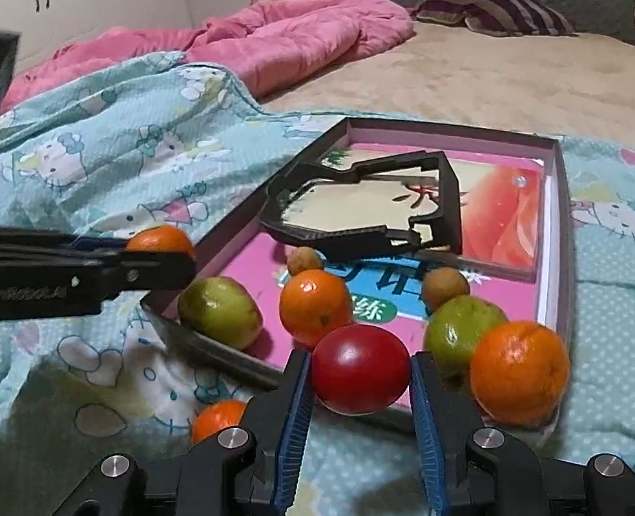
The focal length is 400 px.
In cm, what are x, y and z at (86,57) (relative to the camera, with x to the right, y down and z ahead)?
(-62.8, -52.0, 83.2)

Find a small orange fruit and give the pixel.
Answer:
(219, 418)

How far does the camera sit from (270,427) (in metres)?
0.081

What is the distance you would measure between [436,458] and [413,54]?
967 mm

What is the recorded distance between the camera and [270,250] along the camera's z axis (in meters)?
0.295

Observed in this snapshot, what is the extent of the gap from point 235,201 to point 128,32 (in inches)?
39.08

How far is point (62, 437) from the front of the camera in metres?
0.177

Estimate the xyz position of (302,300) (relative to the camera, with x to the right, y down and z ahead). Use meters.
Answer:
(-0.008, 0.021, 0.199)

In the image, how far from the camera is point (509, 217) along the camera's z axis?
26.6 centimetres

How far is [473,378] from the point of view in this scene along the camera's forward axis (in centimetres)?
13.6

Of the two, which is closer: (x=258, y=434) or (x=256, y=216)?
(x=258, y=434)

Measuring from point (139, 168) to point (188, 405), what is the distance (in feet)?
1.110

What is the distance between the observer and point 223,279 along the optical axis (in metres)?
0.218

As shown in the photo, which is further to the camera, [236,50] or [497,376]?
[236,50]

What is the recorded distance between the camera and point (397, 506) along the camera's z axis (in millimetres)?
138

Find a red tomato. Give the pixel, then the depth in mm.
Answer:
(362, 367), 108 mm

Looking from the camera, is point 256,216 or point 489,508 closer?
point 489,508

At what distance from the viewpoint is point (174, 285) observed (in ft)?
0.598

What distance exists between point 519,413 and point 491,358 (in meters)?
0.024
